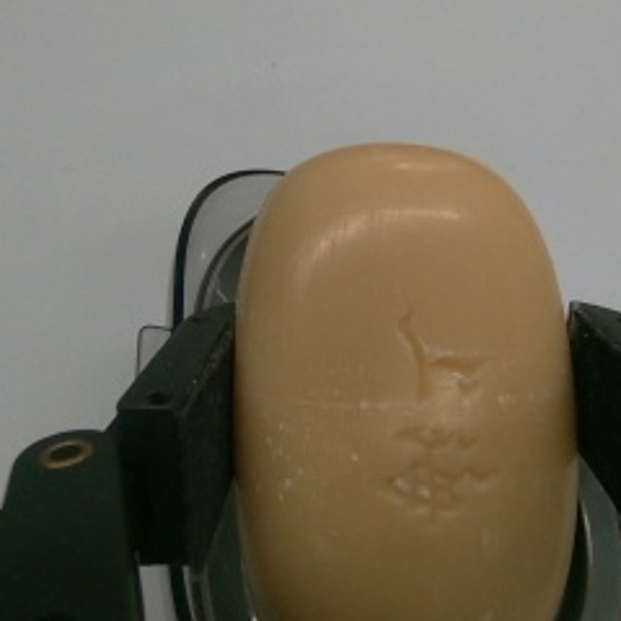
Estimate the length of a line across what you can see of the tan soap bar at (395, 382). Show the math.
Actual span ≈ 5.3 cm
Endpoints: (236, 382), (570, 382)
Span in pixels = 570 − 236 = 334 px
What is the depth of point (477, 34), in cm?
26.5
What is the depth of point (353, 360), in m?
0.082
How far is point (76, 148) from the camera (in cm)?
21.8
